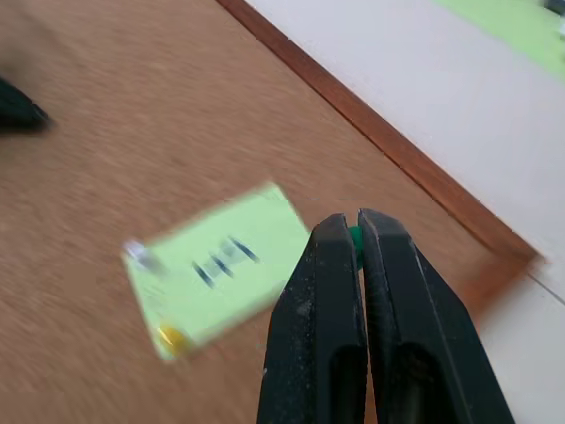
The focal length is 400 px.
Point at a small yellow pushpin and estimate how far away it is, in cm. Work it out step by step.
Pixel: (176, 343)
Edges: (160, 327), (184, 351)
Span in the image = sqrt((184 - 160)^2 + (351 - 327)^2) = 34 px
Real span ≈ 1.4 cm
Distance from the camera = focal length * real span / span in the image = 400 * 1.4 / 34 = 16.5 cm
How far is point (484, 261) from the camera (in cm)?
18.3
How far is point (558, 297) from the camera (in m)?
0.18
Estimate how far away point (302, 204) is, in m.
0.20
